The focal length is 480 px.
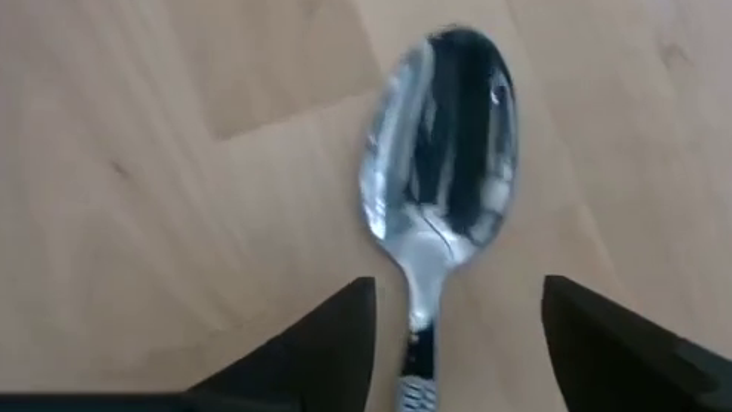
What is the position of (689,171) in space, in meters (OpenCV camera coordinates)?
(0.103, -0.011, 0.143)

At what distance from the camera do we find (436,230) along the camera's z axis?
12.3 cm

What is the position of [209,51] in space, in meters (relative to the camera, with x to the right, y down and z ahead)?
(-0.039, -0.039, 0.126)

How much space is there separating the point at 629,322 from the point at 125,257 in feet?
0.353

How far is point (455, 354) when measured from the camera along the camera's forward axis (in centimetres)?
12.5

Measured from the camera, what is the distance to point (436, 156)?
0.397ft

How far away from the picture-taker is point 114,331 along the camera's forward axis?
0.375ft

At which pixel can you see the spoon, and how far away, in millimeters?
[436,151], 121 millimeters

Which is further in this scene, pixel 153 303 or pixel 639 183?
pixel 639 183

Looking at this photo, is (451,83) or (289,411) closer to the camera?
(289,411)

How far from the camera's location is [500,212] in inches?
4.96

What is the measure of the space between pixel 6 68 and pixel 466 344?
129 millimetres

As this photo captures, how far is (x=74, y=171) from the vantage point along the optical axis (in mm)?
118

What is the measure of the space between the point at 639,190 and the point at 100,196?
0.483 ft

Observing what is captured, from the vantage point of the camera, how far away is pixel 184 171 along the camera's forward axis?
0.398 feet

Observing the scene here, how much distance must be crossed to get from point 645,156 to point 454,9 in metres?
0.074

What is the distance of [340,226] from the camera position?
12.5 cm

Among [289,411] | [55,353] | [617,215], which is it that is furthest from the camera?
[617,215]
